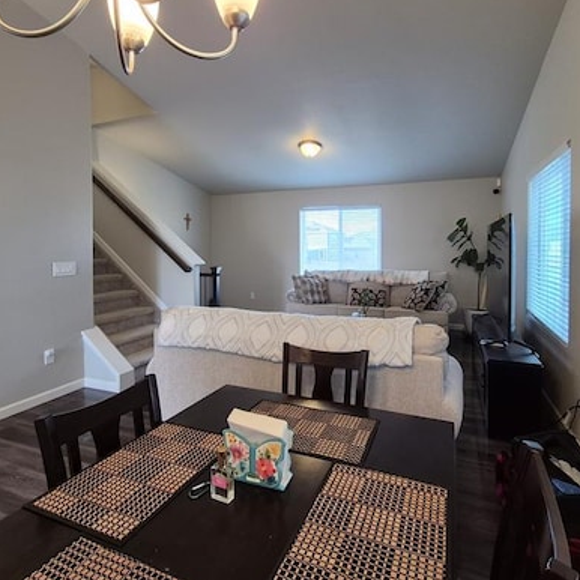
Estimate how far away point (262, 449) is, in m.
0.96
